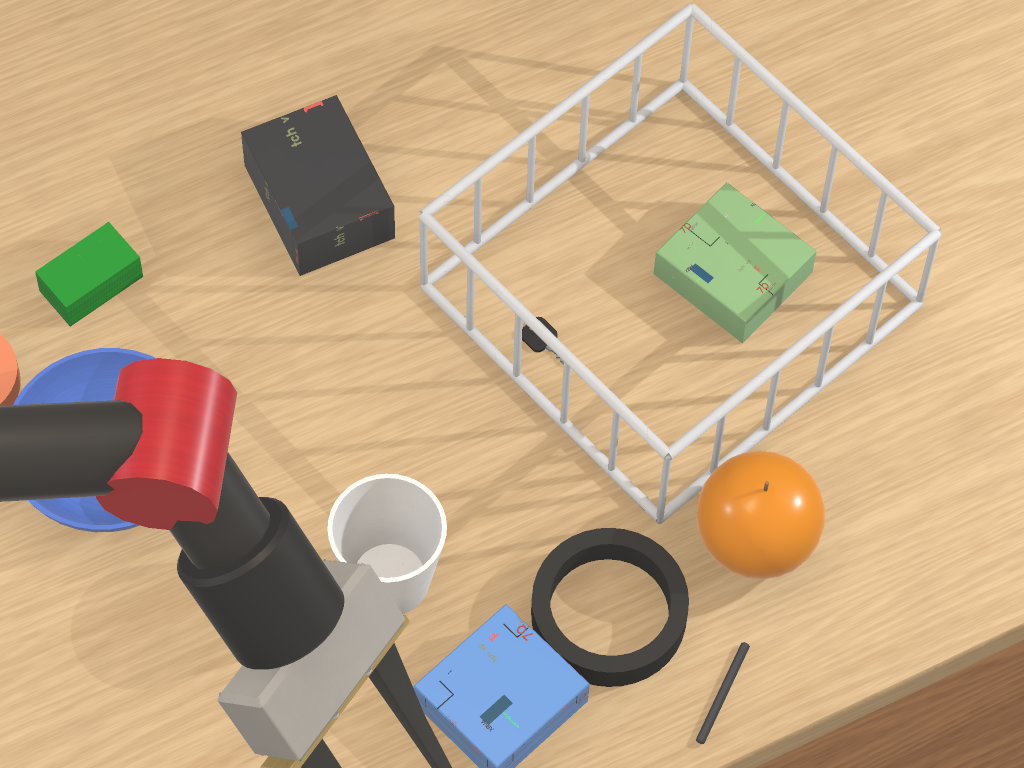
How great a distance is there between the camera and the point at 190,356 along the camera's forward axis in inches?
87.85

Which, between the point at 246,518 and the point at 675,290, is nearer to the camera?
the point at 246,518

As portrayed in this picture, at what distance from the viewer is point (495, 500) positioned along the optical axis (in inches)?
86.14

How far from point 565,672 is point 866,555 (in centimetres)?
21.8

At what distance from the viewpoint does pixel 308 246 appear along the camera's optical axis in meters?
2.229

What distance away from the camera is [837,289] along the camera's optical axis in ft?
7.421

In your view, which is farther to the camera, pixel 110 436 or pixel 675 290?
pixel 675 290

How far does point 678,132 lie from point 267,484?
0.380m

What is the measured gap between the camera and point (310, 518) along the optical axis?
2.180m

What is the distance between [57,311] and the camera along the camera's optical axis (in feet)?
7.360

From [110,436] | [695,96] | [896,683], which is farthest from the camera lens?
[695,96]

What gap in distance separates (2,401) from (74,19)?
30.6cm

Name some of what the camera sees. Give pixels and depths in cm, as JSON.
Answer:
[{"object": "box", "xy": [734, 262], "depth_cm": 223.4}]

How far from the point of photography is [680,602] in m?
2.132

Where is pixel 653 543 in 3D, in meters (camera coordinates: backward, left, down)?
(-2.150, -0.089, 0.101)

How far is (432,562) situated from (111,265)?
321mm

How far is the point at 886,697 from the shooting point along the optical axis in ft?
7.035

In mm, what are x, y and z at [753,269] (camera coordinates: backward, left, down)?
(-2232, -158, -75)
